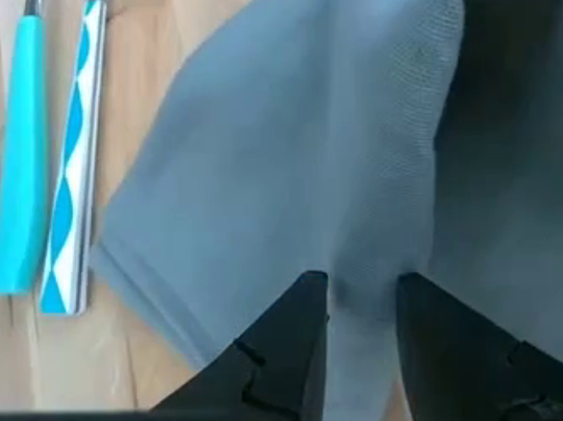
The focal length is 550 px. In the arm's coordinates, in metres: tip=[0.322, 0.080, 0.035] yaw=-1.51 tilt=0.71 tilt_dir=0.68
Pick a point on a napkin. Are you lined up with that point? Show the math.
Napkin: at (362, 252)
Going straight down, the gripper lands at: (385, 305)
Error right in the image ≈ -0.004 m
Error up in the image ≈ 0.010 m
Image right, in the arm's axes = (cos(yaw), sin(yaw)) = (cos(-1.51), sin(-1.51)) = (0.061, -0.998)
Image up, in the arm's axes = (-sin(yaw), cos(yaw)) = (0.998, 0.061)
Move = error right × image right + error up × image up = -0.004 × (0.061, -0.998) + 0.010 × (0.998, 0.061) = (0.010, 0.005) m
New position = tip + move = (0.322, 0.080) + (0.010, 0.005) = (0.332, 0.085) m
Length of the move = √(0.010² + 0.005²) = 0.011 m
Lined up (within 0.02 m)? 0.011 < 0.02, so yes
